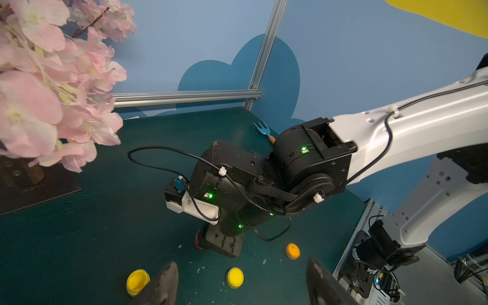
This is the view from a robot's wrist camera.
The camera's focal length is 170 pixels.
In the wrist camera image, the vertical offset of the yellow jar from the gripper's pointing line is 19.3 centimeters down.
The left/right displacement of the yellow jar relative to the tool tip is 16.8 centimeters left.
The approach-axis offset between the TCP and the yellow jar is 10.7 centimeters.
